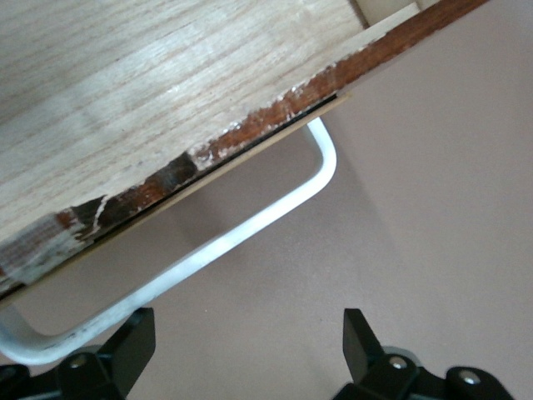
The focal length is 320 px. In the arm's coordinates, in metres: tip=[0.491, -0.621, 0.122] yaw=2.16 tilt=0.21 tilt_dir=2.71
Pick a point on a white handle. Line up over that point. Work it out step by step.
White handle: at (28, 347)
Where the gripper would land: (233, 275)
Gap right in the image ≈ -0.092 m
Gap up in the image ≈ 0.005 m (as if seen from straight overhead; perspective puts the point's pixel below the landing spot)
Image right, in the arm's axes = (cos(yaw), sin(yaw)) = (cos(2.16), sin(2.16)) = (-0.556, 0.831)
Image up, in the arm's axes = (-sin(yaw), cos(yaw)) = (-0.831, -0.556)
Move = gap right × image right + gap up × image up = -0.092 × (-0.556, 0.831) + 0.005 × (-0.831, -0.556) = (0.047, -0.079) m
Target = tip + move = (0.491, -0.621) + (0.047, -0.079) = (0.538, -0.700) m
Length of the move = √(0.047² + (-0.079)²) = 0.092 m
Lined up before the move (within 0.02 m)? 0.092 ≥ 0.02, so no
